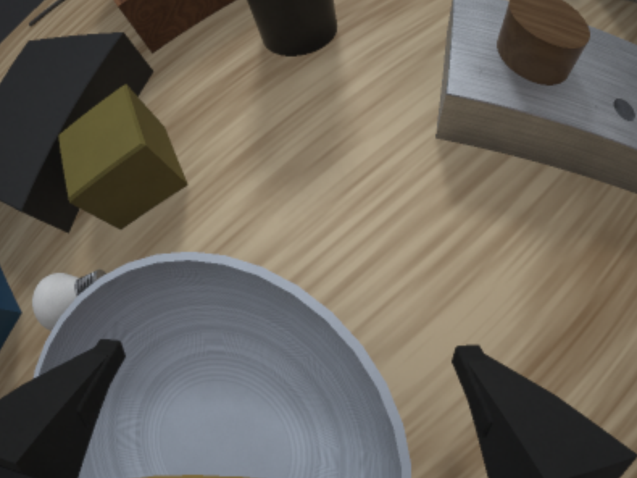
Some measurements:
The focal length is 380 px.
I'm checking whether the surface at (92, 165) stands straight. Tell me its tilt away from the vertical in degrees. 89
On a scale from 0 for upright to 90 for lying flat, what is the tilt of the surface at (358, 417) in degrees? 38
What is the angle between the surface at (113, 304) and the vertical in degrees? 24
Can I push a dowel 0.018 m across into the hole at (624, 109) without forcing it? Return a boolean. False
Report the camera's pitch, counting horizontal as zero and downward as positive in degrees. 71
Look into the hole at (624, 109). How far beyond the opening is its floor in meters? 0.008
